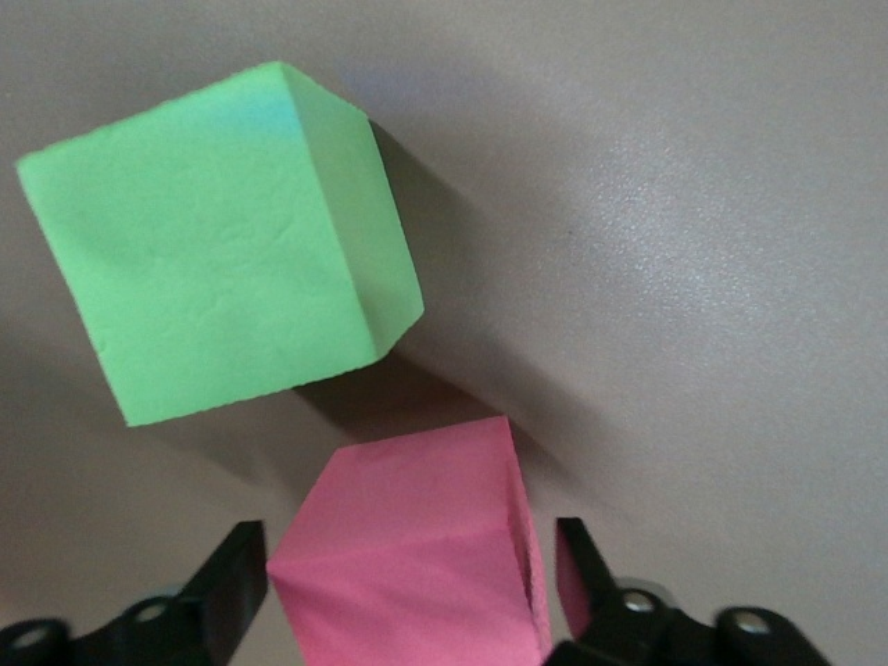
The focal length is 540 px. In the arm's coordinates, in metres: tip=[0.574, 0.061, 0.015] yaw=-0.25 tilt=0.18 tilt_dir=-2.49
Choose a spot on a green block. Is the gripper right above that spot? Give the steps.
Green block: pixel (210, 236)
Going straight down, the gripper lands at: (412, 530)
Error right in the image ≈ -0.029 m
Error up in the image ≈ 0.093 m
Image right, in the arm's axes = (cos(yaw), sin(yaw)) = (cos(-0.25), sin(-0.25)) = (0.969, -0.247)
Image up, in the arm's axes = (-sin(yaw), cos(yaw)) = (0.247, 0.969)
Move = error right * image right + error up * image up = -0.029 * (0.969, -0.247) + 0.093 * (0.247, 0.969) = (-0.005, 0.097) m
Target = tip + move = (0.574, 0.061) + (-0.005, 0.097) = (0.569, 0.158) m
Length of the move = sqrt((-0.005)^2 + 0.097^2) = 0.097 m
Lined up (within 0.02 m)? 0.097 >= 0.02, so no
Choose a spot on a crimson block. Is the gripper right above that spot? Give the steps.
Crimson block: pixel (418, 548)
Going straight down, the gripper lands at: (412, 530)
Error right in the image ≈ 0.010 m
Error up in the image ≈ 0.026 m, ignoring height (the point only appears below the landing spot because of the viewpoint)
Image right, in the arm's axes = (cos(yaw), sin(yaw)) = (cos(-0.25), sin(-0.25)) = (0.969, -0.247)
Image up, in the arm's axes = (-sin(yaw), cos(yaw)) = (0.247, 0.969)
Move = error right * image right + error up * image up = 0.010 * (0.969, -0.247) + 0.026 * (0.247, 0.969) = (0.016, 0.023) m
Target = tip + move = (0.574, 0.061) + (0.016, 0.023) = (0.590, 0.084) m
Length of the move = sqrt(0.016^2 + 0.023^2) = 0.028 m
Lined up (within 0.02 m)? 0.028 >= 0.02, so no
